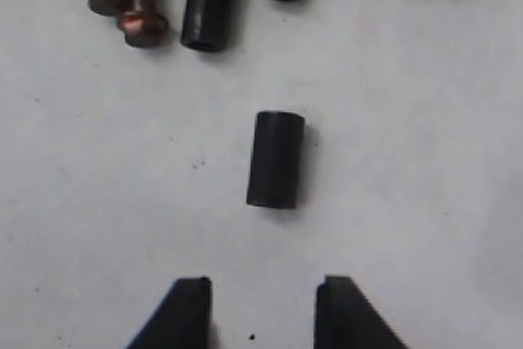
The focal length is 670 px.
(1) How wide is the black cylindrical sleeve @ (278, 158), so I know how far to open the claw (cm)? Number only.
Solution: 1.8
